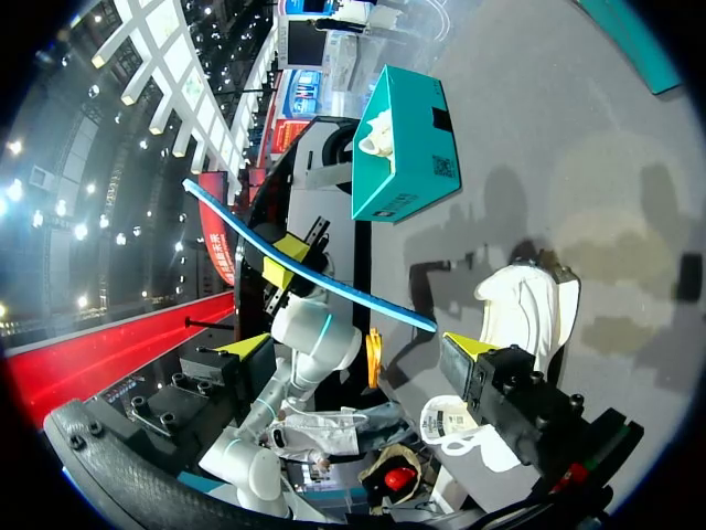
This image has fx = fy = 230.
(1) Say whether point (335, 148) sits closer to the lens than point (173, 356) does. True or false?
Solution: true
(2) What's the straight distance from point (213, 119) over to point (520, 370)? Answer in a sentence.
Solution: The straight-line distance between point (213, 119) and point (520, 370) is 826.9 cm.
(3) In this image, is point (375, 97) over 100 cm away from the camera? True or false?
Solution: false
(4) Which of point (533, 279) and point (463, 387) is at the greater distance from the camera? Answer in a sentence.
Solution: When point (533, 279) and point (463, 387) are compared by camera distance, the farther is point (533, 279).
